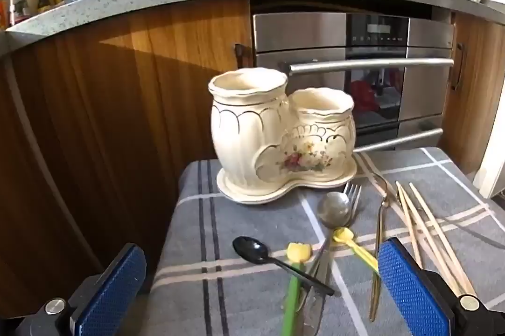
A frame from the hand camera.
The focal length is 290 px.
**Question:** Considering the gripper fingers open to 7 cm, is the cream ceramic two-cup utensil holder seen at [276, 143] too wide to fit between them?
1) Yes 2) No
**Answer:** 1)

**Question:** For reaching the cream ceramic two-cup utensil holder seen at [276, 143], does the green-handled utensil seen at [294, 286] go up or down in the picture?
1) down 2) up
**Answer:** 2)

